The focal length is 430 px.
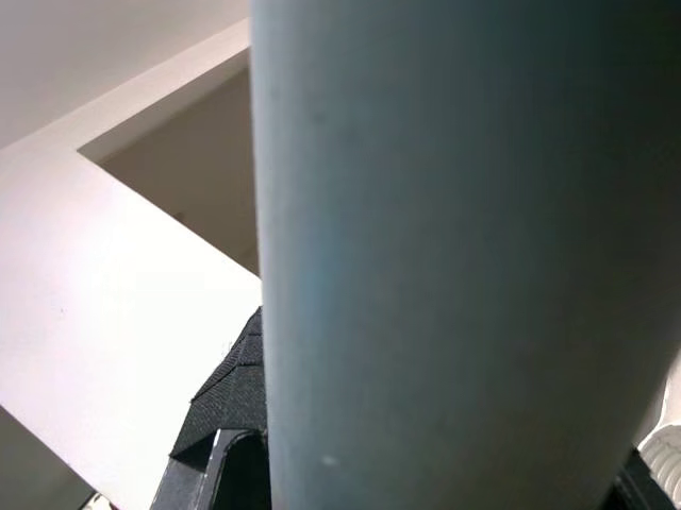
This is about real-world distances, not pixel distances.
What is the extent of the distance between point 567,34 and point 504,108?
0.015 metres

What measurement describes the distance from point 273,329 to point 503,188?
5.1cm

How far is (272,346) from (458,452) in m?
0.039

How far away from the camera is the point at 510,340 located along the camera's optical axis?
0.241 ft

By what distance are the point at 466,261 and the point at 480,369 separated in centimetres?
1.9

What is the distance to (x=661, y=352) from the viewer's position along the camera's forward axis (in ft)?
0.205

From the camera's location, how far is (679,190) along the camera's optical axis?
69 millimetres

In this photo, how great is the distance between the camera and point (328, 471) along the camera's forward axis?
7.9cm

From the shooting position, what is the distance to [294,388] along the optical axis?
0.082m

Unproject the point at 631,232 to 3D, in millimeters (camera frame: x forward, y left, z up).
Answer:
(69, -47, 3)

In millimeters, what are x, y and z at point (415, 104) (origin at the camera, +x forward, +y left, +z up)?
(69, -12, 23)

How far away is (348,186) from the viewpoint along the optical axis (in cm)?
7.6

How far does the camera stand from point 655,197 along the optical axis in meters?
0.067

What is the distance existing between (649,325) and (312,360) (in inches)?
2.13

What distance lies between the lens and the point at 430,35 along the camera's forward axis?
75 millimetres

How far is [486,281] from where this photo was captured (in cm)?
7.6

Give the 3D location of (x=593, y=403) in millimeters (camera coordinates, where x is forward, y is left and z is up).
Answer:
(66, -39, -24)

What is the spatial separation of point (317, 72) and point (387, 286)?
0.134 feet
